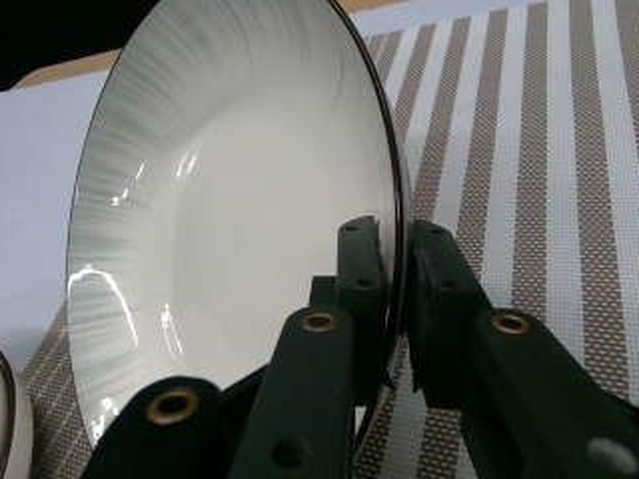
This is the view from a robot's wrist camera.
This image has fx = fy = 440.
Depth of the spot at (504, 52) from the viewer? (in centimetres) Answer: about 23.4 cm
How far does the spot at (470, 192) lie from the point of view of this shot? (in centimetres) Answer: about 18.3 cm
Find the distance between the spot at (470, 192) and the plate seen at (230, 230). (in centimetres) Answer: about 10.1 cm
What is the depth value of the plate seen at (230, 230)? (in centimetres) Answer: about 17.4 cm
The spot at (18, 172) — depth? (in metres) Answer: about 0.395 m
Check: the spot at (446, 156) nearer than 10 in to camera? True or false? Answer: true
